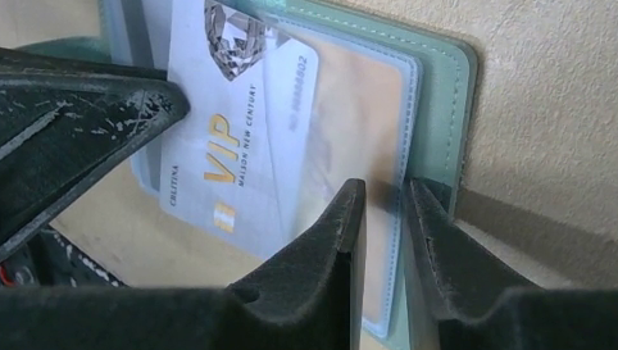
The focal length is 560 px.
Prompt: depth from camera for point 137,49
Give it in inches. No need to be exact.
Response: 8in

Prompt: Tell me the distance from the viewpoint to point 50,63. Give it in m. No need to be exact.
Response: 0.18m

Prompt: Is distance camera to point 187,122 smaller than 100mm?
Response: No

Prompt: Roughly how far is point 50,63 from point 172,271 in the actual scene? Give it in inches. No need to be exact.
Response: 5in

